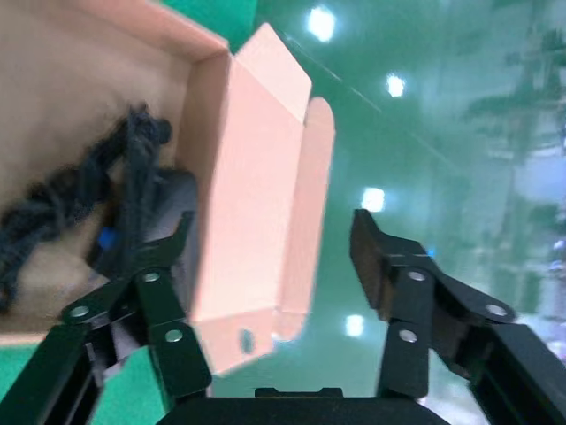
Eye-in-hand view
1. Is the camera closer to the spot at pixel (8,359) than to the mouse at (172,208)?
Yep
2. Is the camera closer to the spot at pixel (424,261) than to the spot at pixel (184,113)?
Yep
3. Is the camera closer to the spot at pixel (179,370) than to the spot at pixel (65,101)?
Yep
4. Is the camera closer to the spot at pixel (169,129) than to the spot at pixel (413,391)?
Nope
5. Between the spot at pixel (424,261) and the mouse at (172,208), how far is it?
Approx. 24.1 centimeters
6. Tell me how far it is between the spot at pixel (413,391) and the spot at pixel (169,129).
Approx. 29.9 centimeters
